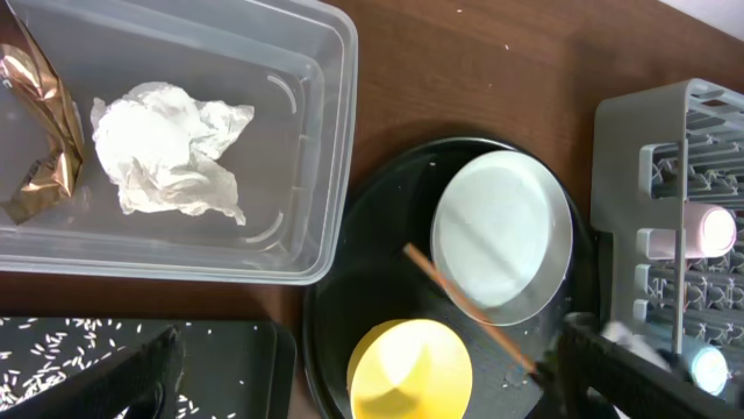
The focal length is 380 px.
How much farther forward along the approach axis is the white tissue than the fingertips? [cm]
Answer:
19.1 centimetres
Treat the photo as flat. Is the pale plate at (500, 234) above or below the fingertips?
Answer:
above
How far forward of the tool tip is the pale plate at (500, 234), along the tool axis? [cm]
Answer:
29.9 centimetres
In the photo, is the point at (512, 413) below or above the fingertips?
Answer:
below
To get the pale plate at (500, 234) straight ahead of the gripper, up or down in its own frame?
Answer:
down
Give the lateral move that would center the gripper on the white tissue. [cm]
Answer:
14.7 centimetres left
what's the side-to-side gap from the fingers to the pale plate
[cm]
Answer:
14.3 centimetres right
